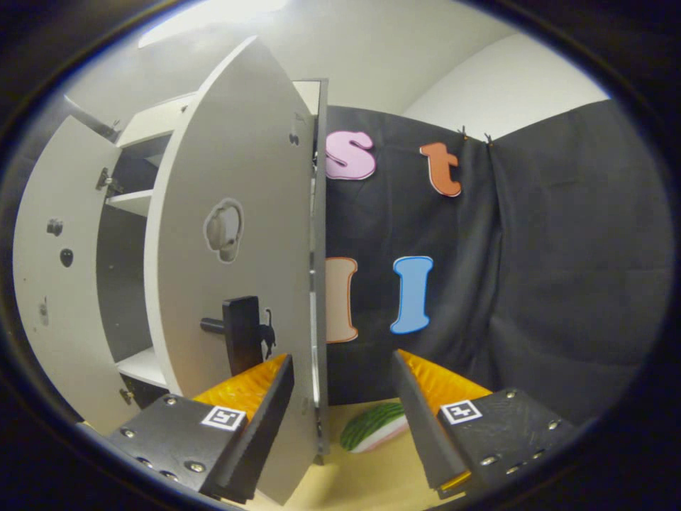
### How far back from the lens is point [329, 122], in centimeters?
72.5 centimeters

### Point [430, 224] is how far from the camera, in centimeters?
77.1 centimeters

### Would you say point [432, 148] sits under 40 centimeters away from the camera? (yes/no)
No

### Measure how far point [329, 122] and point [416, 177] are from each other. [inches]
15.8 inches

